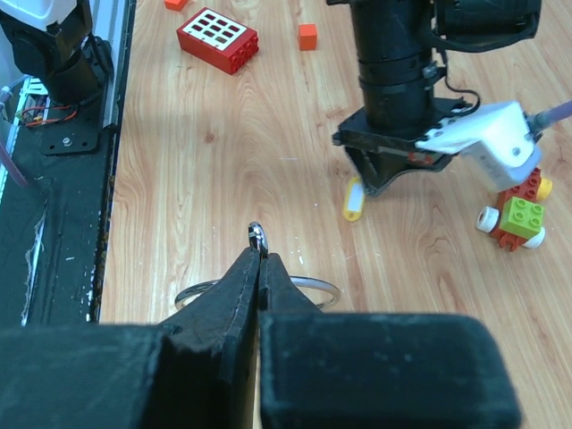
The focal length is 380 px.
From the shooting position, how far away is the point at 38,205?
1.430 ft

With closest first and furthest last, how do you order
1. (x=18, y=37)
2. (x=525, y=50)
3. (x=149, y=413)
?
(x=149, y=413) < (x=18, y=37) < (x=525, y=50)

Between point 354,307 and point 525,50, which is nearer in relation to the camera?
point 354,307

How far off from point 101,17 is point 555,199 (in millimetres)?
685

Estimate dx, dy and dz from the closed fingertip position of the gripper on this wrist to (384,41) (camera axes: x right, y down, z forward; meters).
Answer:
(0.080, -0.141, 0.125)

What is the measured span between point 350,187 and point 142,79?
32.9 centimetres

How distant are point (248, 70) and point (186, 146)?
0.498 ft

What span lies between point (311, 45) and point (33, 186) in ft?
1.358

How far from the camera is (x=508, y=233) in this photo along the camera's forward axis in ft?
1.325

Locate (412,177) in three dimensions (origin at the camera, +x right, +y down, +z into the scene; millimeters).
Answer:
(152, -45, 464)

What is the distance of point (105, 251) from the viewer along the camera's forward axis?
422 millimetres

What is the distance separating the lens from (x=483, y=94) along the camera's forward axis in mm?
527

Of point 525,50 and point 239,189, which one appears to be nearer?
point 239,189

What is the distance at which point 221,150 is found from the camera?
0.477 meters

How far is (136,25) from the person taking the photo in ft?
1.908

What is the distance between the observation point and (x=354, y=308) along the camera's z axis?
0.392 metres

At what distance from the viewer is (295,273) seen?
0.409 m

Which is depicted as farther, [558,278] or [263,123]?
[263,123]

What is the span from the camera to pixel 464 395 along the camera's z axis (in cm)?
3.1

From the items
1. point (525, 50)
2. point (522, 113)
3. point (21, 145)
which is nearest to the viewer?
point (522, 113)

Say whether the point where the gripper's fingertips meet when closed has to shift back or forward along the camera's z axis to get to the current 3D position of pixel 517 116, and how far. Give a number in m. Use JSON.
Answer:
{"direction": "forward", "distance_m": 0.117}

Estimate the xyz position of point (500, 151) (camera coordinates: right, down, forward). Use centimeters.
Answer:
(14.5, -4.3, 26.1)

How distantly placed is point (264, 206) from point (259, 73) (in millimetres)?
212

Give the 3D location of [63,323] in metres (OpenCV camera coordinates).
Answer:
(-0.224, 0.110, 0.379)

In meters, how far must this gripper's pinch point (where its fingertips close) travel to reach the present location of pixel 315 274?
0.266

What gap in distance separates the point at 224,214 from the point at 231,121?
0.135m

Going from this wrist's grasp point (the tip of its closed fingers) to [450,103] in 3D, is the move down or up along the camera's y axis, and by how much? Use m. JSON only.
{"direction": "up", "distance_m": 0.111}
